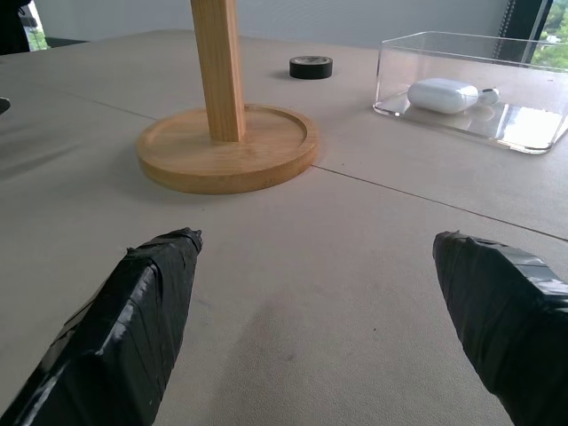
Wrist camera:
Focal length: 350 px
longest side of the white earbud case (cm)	6.0
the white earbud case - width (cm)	3.1
